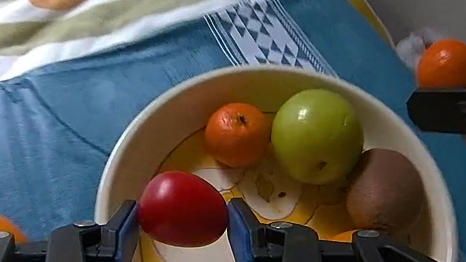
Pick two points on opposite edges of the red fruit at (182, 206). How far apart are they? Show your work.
Physical size ≈ 2.8 cm
Endpoints: (182, 171), (182, 247)
Size in the image = 247 − 171 = 76 px
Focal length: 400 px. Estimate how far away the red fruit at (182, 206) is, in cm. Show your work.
Depth = focal length × physical size / size in the image = 400 × 2.8 / 76 = 14.7 cm
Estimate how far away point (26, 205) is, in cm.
22.2
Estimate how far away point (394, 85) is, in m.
0.28
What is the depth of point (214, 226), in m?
0.14
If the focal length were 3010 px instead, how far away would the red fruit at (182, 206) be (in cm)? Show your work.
Depth = focal length × physical size / size in the image = 3010 × 2.8 / 76 = 110.9 cm
